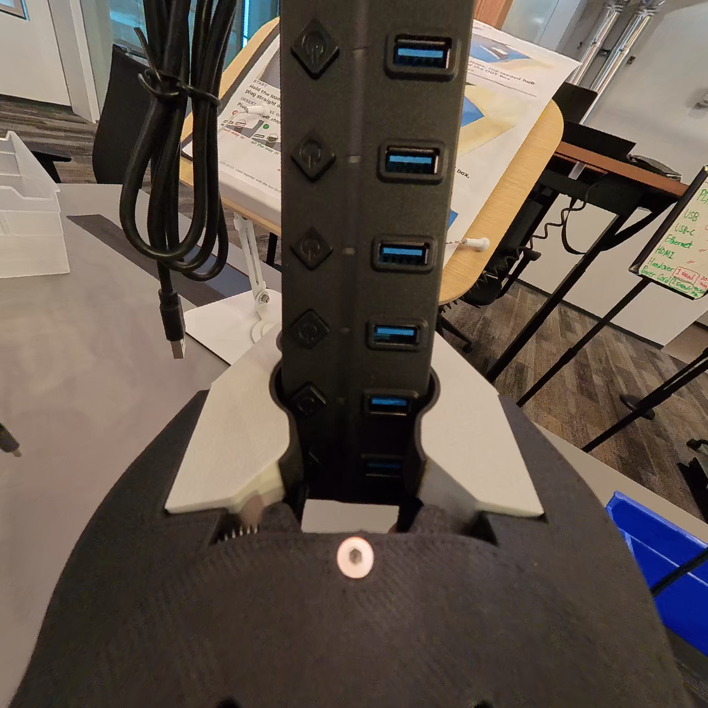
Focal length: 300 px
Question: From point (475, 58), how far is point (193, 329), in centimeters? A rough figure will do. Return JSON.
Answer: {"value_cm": 41}

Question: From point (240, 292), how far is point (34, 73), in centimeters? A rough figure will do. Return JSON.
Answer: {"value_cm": 551}

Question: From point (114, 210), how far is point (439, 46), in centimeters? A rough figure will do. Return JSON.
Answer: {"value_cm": 67}

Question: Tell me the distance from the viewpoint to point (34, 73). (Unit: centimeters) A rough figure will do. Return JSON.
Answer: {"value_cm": 339}

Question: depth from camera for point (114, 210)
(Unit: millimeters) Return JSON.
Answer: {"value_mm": 532}

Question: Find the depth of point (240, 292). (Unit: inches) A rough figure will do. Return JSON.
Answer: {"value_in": 18}

